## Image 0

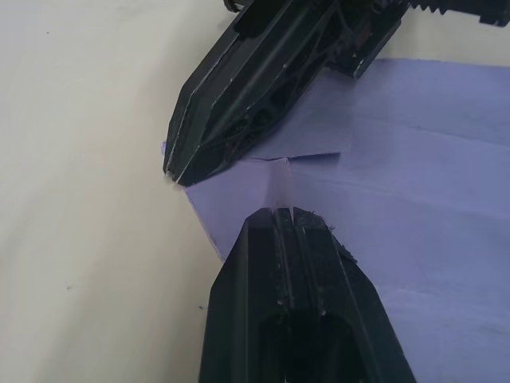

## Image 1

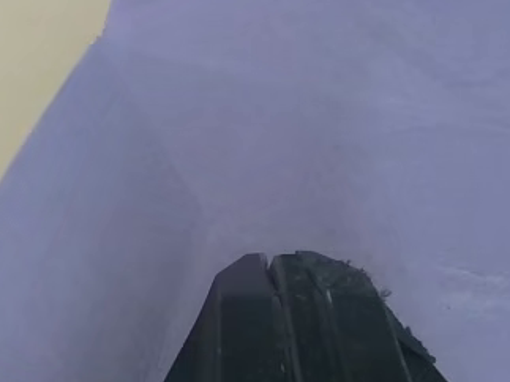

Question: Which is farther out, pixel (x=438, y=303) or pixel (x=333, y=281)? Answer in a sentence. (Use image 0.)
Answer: That would be pixel (x=438, y=303).

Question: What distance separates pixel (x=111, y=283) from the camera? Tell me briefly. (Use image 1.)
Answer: Estimated at 9.1 centimeters.

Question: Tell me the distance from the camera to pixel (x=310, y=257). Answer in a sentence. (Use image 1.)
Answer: It's roughly 8.0 centimeters from the lens.

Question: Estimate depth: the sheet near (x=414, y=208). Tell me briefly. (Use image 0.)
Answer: About 9.9 centimeters from the camera.

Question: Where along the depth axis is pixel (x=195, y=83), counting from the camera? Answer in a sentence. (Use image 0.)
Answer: It's about 9.5 centimeters away.

